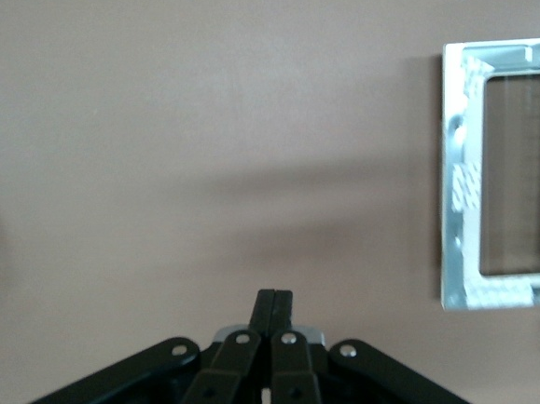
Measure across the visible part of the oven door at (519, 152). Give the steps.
Physical span ≈ 29.0 cm
Endpoints: (519, 40), (519, 305)
Apparent span = 305 − 40 = 265 px
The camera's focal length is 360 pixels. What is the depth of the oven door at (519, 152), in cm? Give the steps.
Depth = focal length × physical span / apparent span = 360 × 29.0 / 265 = 39.4 cm
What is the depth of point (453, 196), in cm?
38.9
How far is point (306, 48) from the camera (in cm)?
39.2
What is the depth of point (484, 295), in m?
0.408
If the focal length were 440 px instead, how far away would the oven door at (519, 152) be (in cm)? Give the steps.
Depth = focal length × physical span / apparent span = 440 × 29.0 / 265 = 48.2 cm
